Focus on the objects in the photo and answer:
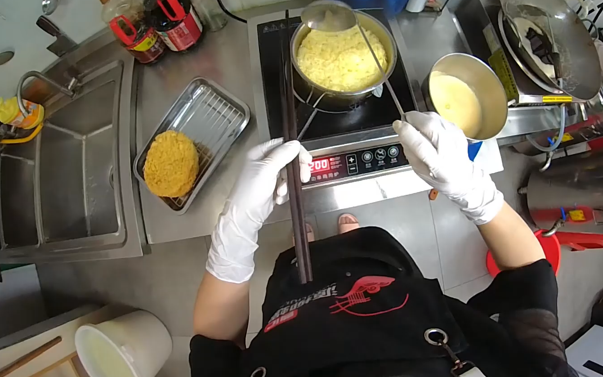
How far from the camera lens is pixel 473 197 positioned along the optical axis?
29.9cm

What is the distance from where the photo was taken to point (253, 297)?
611 mm

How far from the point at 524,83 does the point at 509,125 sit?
21.2cm

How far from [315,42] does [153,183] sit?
460 millimetres

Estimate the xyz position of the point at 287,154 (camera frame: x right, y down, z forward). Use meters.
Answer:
(-0.016, -0.039, 0.311)

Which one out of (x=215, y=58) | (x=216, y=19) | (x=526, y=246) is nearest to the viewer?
(x=526, y=246)

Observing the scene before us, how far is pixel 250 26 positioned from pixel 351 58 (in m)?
0.270

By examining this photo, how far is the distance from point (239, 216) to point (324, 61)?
318 mm

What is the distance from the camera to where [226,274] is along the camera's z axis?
1.065 ft

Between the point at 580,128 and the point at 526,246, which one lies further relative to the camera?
the point at 580,128

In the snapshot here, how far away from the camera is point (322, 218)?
1.360 m

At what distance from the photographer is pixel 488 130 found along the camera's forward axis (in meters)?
0.541

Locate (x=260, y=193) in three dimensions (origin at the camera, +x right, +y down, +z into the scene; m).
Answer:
(-0.046, 0.006, 0.308)

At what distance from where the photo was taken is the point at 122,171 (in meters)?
0.622

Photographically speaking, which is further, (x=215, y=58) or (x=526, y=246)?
(x=215, y=58)

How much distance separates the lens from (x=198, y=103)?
645 mm

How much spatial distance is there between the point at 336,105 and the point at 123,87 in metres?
0.630

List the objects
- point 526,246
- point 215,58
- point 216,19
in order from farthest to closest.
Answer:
point 215,58 > point 216,19 > point 526,246

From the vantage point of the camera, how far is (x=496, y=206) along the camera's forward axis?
0.296 meters

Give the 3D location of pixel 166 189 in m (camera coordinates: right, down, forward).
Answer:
(-0.307, 0.006, 0.572)

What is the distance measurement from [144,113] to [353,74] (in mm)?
834

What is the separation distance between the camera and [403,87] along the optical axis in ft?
1.743
